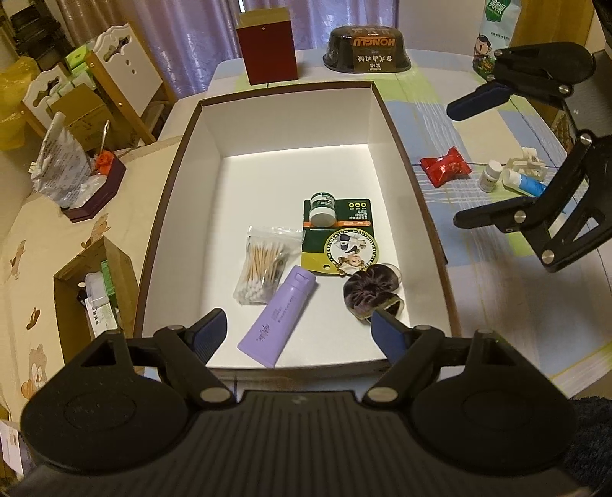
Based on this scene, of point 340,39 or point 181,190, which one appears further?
point 340,39

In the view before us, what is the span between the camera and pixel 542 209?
0.349 feet

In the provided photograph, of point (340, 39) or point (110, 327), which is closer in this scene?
point (340, 39)

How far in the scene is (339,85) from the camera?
13.19 inches

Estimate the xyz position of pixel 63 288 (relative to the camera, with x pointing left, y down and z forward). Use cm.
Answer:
(63.1, 11.7, 55.6)

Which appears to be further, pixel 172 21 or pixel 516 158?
pixel 172 21

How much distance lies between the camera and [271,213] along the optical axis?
1.226 feet

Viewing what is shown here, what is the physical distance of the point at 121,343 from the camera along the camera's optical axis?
0.079 m

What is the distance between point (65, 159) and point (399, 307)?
1101 millimetres

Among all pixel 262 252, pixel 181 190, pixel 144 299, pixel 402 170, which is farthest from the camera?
pixel 262 252

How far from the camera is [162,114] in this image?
112.7cm

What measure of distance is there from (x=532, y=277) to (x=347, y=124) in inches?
13.53

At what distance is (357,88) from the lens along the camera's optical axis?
1.104ft

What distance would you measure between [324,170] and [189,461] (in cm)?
39.7

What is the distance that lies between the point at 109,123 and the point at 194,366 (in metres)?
1.139

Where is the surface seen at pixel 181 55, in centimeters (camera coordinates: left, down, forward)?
(66.7, -105.6, 123.6)

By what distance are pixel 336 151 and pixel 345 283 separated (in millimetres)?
219

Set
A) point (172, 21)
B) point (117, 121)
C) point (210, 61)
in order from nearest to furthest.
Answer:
point (117, 121) < point (172, 21) < point (210, 61)

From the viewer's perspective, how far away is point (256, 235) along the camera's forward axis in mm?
350

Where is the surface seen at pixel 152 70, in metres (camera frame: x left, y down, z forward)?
(0.660, -0.771, 0.963)

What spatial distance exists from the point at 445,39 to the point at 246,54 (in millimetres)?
856

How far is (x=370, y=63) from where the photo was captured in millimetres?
527

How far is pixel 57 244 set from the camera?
746mm
